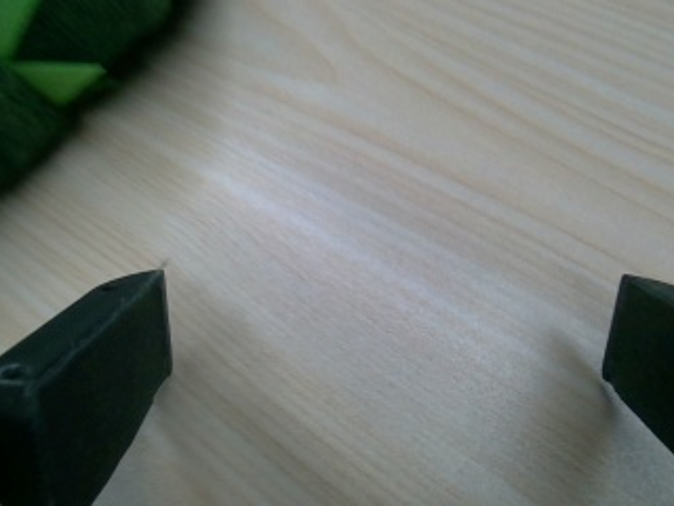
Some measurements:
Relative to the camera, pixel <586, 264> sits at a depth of 11 cm.
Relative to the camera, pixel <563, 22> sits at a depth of 15 cm.
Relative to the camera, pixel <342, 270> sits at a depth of 11 cm.
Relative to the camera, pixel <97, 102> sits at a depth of 14 cm.
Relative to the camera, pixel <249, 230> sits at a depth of 12 cm.
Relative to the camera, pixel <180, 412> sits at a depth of 10 cm.
